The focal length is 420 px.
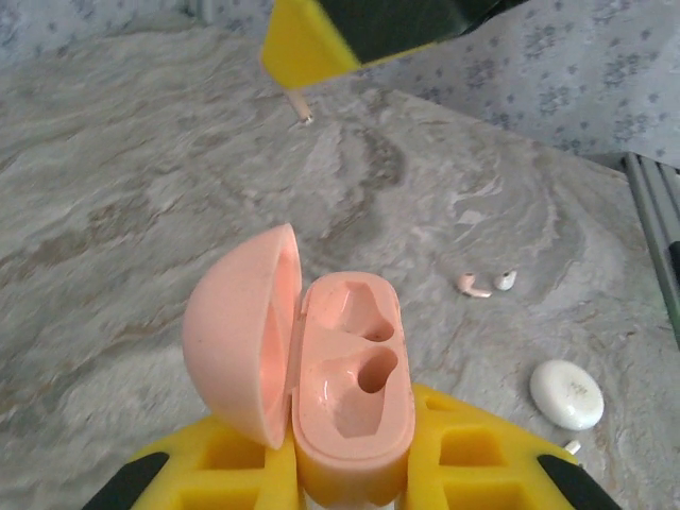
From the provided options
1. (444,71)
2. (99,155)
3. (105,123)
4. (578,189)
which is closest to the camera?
(99,155)

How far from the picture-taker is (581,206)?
1.604ft

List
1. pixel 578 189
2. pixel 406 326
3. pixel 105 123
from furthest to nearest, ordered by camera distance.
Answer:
pixel 578 189, pixel 105 123, pixel 406 326

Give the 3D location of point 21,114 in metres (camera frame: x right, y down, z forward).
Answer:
(-0.295, -0.132, 0.385)

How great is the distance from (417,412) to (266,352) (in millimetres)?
29

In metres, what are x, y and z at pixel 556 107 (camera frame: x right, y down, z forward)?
(0.314, -0.212, 0.594)

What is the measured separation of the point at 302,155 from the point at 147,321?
0.236 metres

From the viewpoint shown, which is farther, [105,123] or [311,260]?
[105,123]

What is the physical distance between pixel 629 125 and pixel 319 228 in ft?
1.648

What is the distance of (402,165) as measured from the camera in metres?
0.465

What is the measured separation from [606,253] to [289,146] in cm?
35.4

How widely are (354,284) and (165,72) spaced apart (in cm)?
51.0

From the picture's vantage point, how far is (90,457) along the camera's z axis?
0.713ft

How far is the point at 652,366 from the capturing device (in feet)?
1.130

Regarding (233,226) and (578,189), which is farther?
(578,189)

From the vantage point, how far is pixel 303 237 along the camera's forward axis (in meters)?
0.358

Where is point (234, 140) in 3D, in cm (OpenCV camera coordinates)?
(-10.7, -11.8, 42.8)

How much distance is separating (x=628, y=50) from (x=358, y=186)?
16.03 inches

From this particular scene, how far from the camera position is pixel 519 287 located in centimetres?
37.3

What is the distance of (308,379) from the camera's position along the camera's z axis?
6.6cm

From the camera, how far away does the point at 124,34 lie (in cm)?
52.7

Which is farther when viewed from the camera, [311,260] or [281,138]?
[281,138]

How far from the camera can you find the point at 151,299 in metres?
0.287
